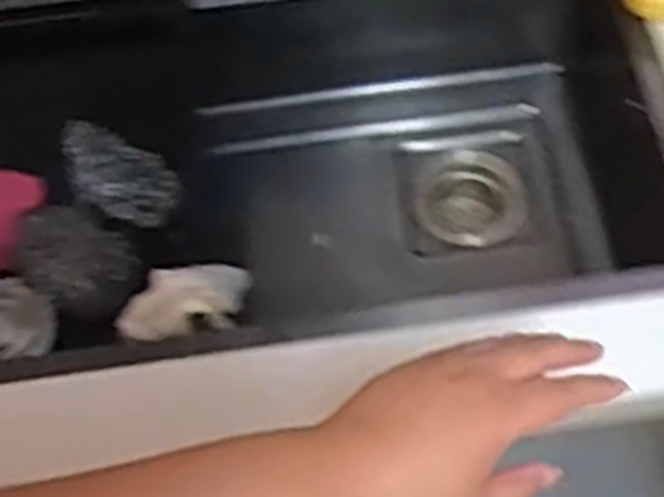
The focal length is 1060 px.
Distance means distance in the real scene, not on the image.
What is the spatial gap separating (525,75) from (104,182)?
0.43 metres

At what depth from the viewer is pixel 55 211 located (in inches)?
34.96

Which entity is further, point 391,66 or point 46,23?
point 391,66

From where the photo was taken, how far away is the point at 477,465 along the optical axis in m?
0.46

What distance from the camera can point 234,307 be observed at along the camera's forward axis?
81.5 cm

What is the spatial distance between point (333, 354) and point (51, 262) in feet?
0.92

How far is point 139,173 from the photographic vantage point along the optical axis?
36.01 inches

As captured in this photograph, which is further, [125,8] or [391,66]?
[391,66]

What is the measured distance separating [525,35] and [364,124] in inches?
7.20

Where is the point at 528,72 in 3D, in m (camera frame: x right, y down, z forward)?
(0.197, -0.176, 1.043)

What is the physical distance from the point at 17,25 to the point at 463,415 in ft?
2.10

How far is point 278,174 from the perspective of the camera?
3.467 feet

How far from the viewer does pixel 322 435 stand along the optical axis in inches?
18.53

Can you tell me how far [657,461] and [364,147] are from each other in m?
0.65

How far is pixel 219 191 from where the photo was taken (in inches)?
41.72

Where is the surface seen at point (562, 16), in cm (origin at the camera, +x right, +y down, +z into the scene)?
(22.3, -22.5, 100.3)

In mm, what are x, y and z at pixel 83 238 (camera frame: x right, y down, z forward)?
(-203, -9, 887)

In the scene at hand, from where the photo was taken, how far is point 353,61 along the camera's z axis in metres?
1.03

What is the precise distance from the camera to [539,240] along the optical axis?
3.206ft

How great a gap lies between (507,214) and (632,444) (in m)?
0.56
